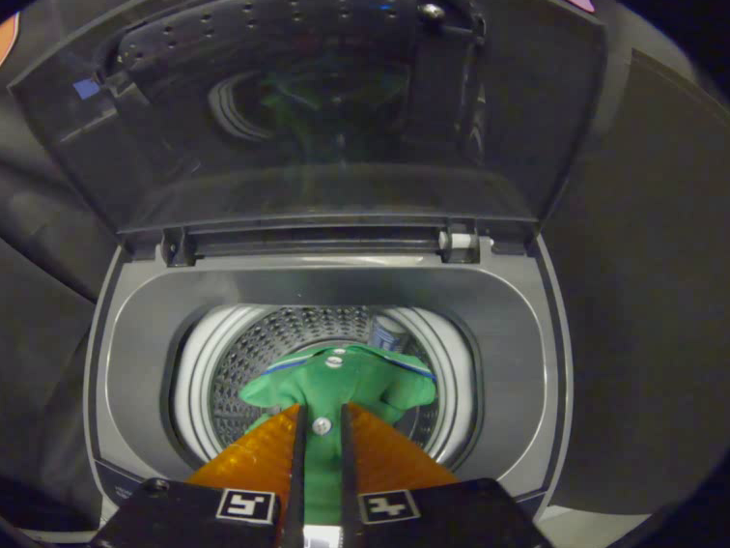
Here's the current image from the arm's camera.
> Nearer to camera: the spot at pixel <266, 505>, or the spot at pixel <151, 125>?
Pretty sure it's the spot at pixel <266, 505>.
> Is the separation between the spot at pixel <341, 169> and the camera under 10 centimeters? (yes/no)
No
> Compute the norm of the vector from the spot at pixel <148, 118> to the spot at pixel <341, 169>.
My estimate is 13.9 centimeters.
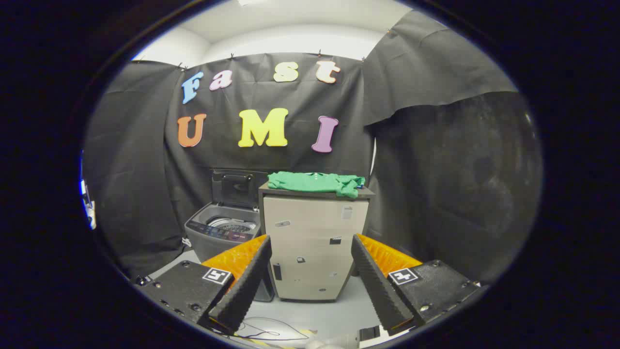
> Is the separation between the beige cabinet seen at <312, 242> and the camera under 100 centimeters? (yes/no)
Yes
> Compute the norm of the vector from the spot at pixel <238, 135> to the beige cabinet seen at <312, 242>.
My estimate is 95.5 centimeters.
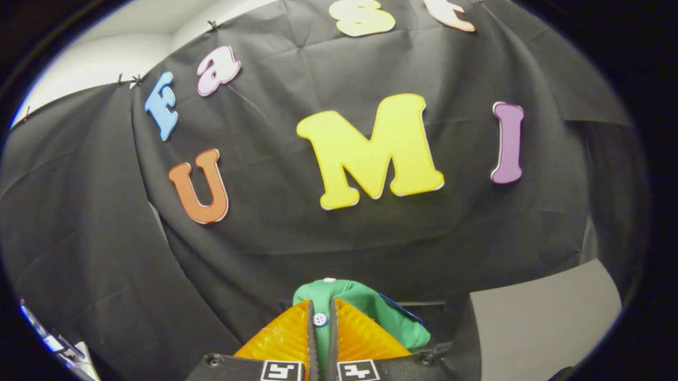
> Is the separation between the white button seen at <320, 319> and the camera under 26 centimeters? (yes/no)
Yes
> Compute the norm of the vector from the white button seen at <320, 319> to the spot at pixel <243, 326>.
My estimate is 116.9 centimeters.
